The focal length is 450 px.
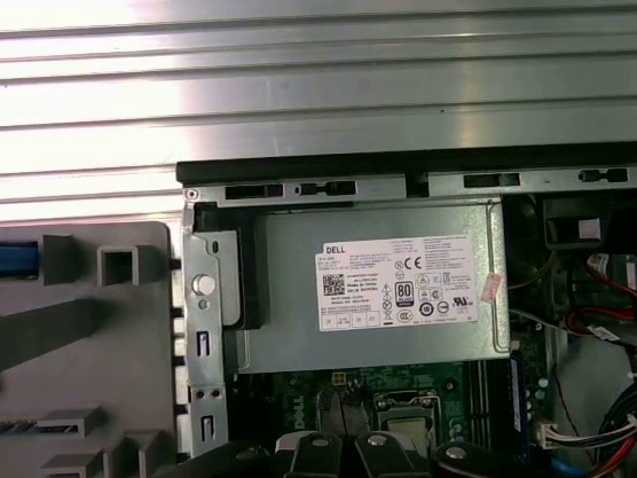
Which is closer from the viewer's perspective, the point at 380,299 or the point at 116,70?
the point at 380,299

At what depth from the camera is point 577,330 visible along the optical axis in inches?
13.25

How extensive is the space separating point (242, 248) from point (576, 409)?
0.33m

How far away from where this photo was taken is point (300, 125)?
0.38m

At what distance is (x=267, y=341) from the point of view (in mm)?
218

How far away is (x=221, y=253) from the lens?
0.675ft

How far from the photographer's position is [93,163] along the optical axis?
0.37 metres

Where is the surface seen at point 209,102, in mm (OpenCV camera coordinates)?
(-92, -114, 377)

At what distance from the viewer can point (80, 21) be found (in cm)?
37.3

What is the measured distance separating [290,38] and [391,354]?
11.12 inches

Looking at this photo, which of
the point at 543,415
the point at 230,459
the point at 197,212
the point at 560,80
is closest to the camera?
the point at 230,459

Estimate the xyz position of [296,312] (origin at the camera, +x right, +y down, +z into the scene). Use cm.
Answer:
(-1.1, 3.5, 21.9)

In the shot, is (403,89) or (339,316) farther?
(403,89)

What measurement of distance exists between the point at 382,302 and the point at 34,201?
31.3 cm

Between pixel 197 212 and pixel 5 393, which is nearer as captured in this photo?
pixel 197 212

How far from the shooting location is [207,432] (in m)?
0.20

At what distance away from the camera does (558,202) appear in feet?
0.74

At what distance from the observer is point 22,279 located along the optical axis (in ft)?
1.04

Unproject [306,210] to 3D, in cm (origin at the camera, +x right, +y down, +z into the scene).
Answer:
(-0.6, -1.4, 21.8)

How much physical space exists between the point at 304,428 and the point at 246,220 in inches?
8.53

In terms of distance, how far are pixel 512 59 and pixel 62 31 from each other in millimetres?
384

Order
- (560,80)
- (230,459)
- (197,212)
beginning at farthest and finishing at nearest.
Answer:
(560,80) > (197,212) > (230,459)

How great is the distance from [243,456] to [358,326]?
0.400 feet
